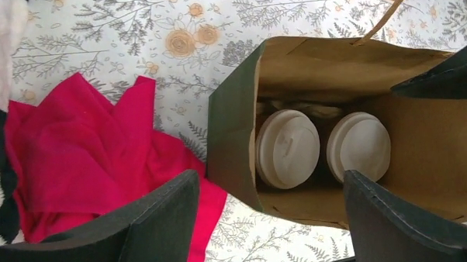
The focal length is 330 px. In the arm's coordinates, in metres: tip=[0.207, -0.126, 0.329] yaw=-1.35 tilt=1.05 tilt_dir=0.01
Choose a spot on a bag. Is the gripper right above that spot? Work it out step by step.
Bag: at (448, 170)
Going straight down, the gripper lands at: (192, 175)
Gap right in the picture ~ 0.215 m
Gap up in the picture ~ 0.005 m
Picture right, in the arm's axes = (cos(yaw), sin(yaw)) = (cos(-1.35), sin(-1.35)) = (0.219, -0.976)
Picture up, in the arm's axes = (-sin(yaw), cos(yaw)) = (0.976, 0.219)
Move = gap right * picture right + gap up * picture up = 0.215 * (0.219, -0.976) + 0.005 * (0.976, 0.219) = (0.052, -0.209) m
Target = tip + move = (0.207, -0.126) + (0.052, -0.209) = (0.259, -0.335) m
Distance to move = sqrt(0.052**2 + (-0.209)**2) = 0.215 m
Lined up (within 0.02 m)? 0.215 >= 0.02, so no
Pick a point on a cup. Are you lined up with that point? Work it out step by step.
Cup: at (288, 136)
Going straight down, the gripper lands at: (192, 175)
Gap right in the picture ~ 0.085 m
Gap up in the picture ~ 0.042 m
Picture right, in the arm's axes = (cos(yaw), sin(yaw)) = (cos(-1.35), sin(-1.35)) = (0.219, -0.976)
Picture up, in the arm's axes = (-sin(yaw), cos(yaw)) = (0.976, 0.219)
Move = gap right * picture right + gap up * picture up = 0.085 * (0.219, -0.976) + 0.042 * (0.976, 0.219) = (0.060, -0.074) m
Target = tip + move = (0.207, -0.126) + (0.060, -0.074) = (0.267, -0.200) m
Distance to move = sqrt(0.060**2 + (-0.074)**2) = 0.095 m
Lined up (within 0.02 m)? 0.095 >= 0.02, so no
